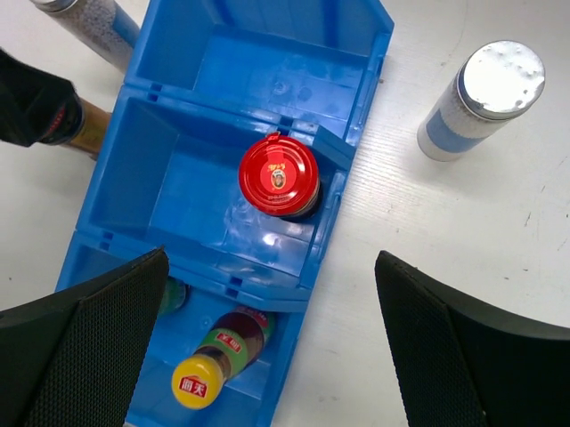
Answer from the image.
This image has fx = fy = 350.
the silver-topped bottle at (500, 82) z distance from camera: 25.6 cm.
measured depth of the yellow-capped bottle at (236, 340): 28.2 cm.
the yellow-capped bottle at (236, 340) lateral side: Left.
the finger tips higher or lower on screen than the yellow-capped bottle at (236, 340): Higher.
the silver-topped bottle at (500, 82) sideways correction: 16.5 cm to the right.
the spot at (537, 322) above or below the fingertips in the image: Below.
